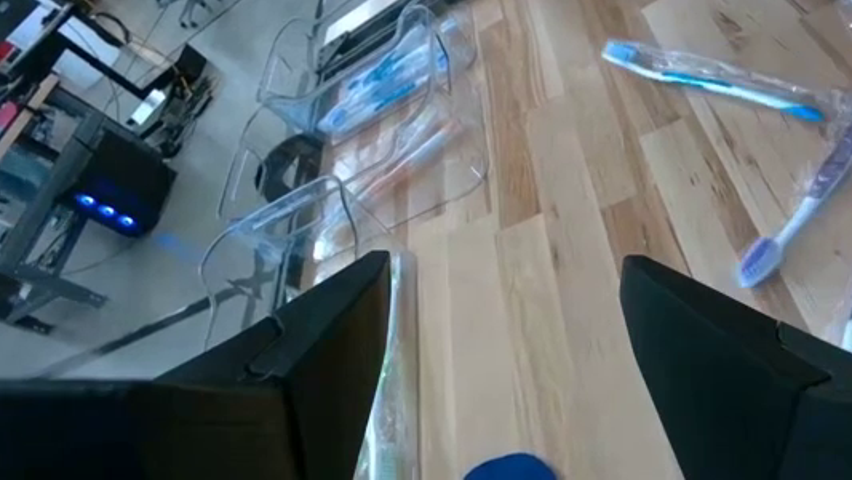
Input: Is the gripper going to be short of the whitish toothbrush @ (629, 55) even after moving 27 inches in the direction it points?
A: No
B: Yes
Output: A
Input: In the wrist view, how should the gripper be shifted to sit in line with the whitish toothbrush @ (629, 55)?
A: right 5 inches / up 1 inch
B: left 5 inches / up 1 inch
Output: A
